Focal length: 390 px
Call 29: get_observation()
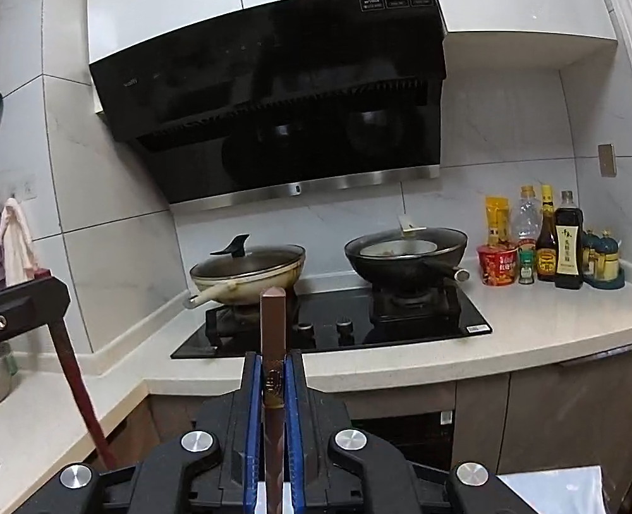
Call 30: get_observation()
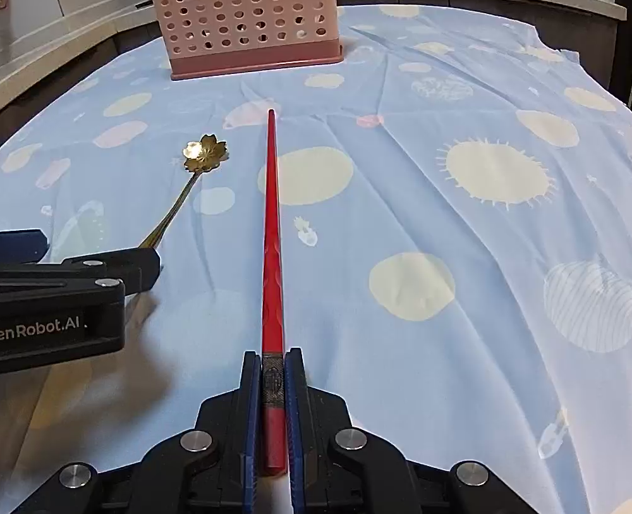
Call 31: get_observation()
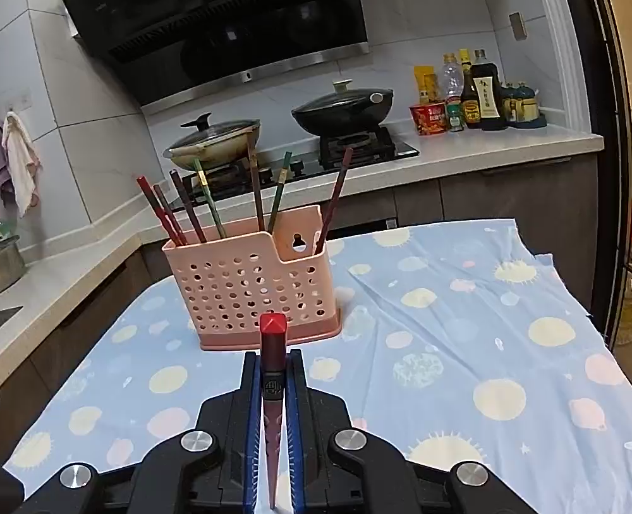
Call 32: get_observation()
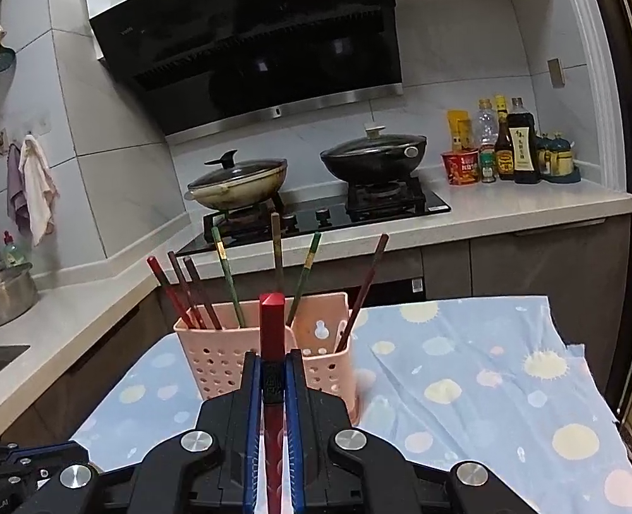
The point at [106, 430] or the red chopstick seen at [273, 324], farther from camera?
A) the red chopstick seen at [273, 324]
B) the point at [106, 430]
B
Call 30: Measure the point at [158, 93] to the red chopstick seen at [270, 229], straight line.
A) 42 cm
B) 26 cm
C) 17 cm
B
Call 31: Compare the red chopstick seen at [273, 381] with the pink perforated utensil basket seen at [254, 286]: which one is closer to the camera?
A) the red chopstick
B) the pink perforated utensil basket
A
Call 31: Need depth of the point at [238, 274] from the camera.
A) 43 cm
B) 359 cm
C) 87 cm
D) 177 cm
A
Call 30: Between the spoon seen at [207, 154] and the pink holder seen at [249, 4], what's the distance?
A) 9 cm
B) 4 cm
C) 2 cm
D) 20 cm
D
